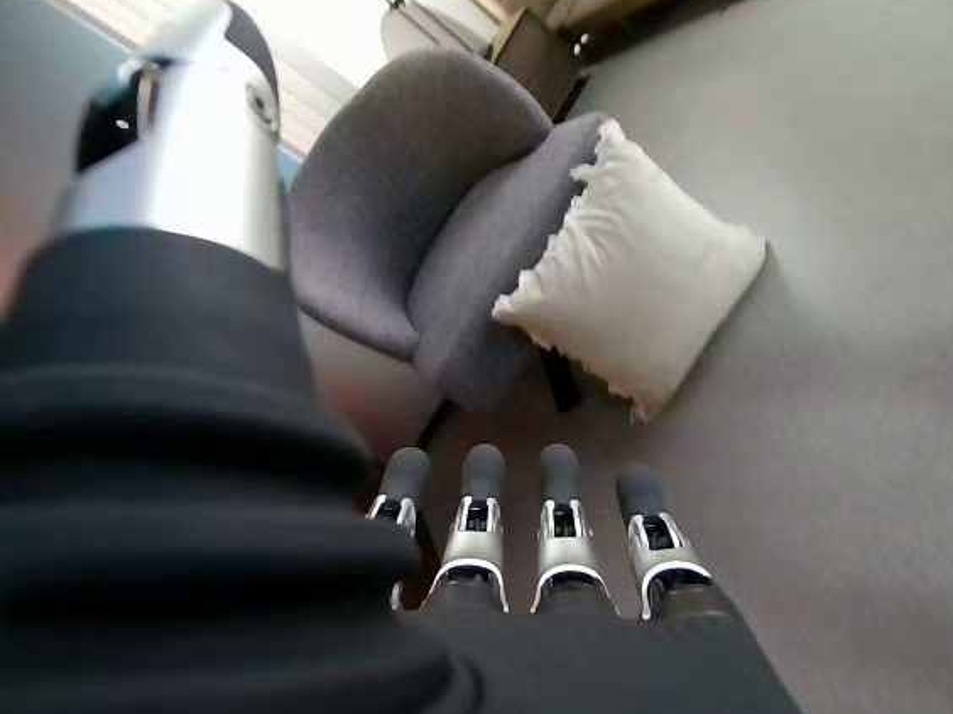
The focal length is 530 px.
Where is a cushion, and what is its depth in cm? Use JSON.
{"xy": [629, 291], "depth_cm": 97.0}
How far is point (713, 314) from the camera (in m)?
1.032
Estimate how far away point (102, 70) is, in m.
1.484
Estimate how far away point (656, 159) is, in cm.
165.1
